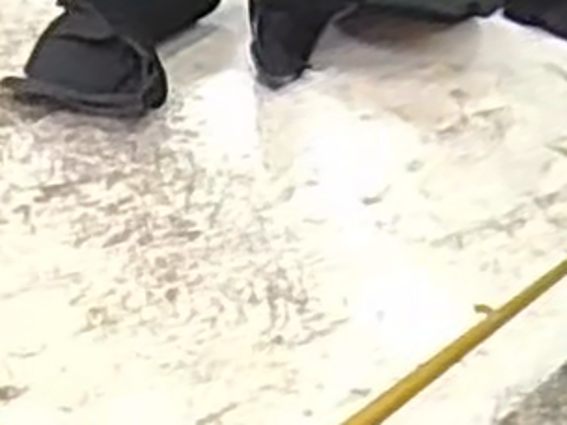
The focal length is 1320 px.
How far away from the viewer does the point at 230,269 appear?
680 millimetres

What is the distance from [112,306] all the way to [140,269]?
29 mm

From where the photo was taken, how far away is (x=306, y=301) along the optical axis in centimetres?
65.7

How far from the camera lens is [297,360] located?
631 mm

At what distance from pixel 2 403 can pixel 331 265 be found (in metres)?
0.177

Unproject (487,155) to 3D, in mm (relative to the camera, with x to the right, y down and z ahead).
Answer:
(117, -32, 748)

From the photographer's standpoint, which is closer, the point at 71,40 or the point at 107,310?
the point at 107,310

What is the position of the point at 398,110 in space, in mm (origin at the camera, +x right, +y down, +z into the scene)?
(69, -61, 787)

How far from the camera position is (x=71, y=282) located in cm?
67.6

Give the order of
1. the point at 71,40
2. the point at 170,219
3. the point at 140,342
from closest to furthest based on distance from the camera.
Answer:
the point at 140,342
the point at 170,219
the point at 71,40

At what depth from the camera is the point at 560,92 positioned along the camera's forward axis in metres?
0.797

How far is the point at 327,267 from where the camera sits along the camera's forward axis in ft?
2.219

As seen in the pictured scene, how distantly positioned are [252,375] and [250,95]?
23.2cm

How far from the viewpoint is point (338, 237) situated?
2.279 feet

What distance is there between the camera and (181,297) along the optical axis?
666 mm

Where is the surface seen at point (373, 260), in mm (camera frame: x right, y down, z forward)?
(47, 24, 679)

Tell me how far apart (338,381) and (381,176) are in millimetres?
158

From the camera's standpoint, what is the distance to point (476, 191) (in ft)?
2.378

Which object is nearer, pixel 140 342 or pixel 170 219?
pixel 140 342

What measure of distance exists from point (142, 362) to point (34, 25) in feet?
1.035

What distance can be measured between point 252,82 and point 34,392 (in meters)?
0.271

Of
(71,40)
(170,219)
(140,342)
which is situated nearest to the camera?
(140,342)
